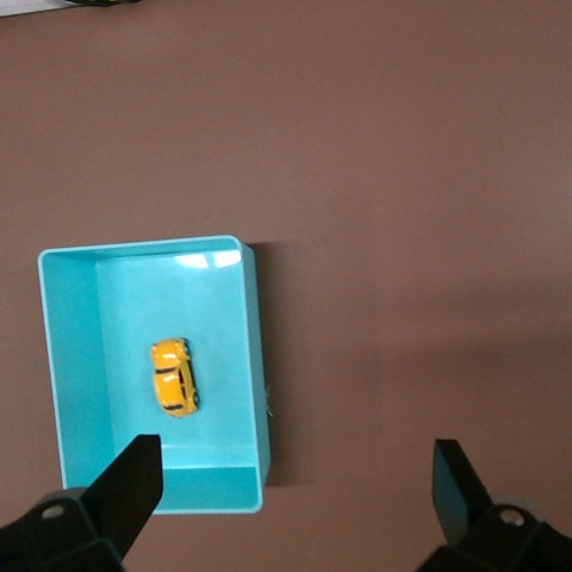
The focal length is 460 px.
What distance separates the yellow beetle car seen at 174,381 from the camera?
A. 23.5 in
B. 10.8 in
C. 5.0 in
A.
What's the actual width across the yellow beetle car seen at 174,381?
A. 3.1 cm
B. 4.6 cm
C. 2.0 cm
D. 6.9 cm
B.
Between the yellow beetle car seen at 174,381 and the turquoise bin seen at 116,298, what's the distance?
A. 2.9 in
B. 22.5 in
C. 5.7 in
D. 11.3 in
C.
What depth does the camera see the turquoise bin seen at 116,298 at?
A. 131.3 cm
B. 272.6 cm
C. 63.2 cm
C.
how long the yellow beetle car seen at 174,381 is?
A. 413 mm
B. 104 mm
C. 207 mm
B.
